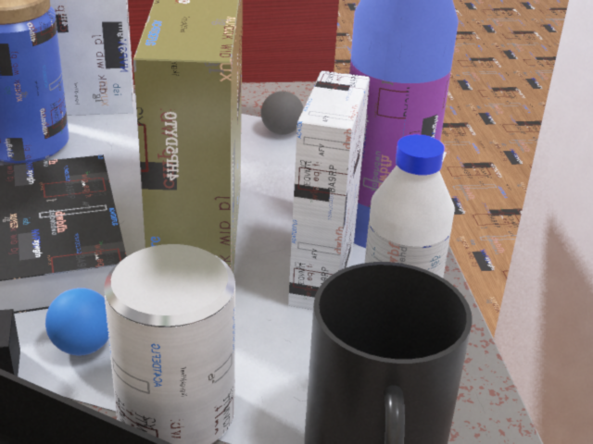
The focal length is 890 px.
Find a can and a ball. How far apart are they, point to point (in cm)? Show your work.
Can: pixel (172, 342), depth ≈ 48.2 cm
Ball: pixel (78, 322), depth ≈ 57.9 cm
Difference in the image plane ≈ 7.5 cm
Depth difference = 57.9 - 48.2 = 9.7 cm
Total distance = √(difference in the image plane² + depth difference²) = √(7.5² + 9.7²) = 12.3 cm
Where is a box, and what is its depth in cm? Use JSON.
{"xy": [191, 124], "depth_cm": 56.7}
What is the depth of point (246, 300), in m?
0.663
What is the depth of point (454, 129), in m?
2.850
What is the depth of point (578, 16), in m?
0.965
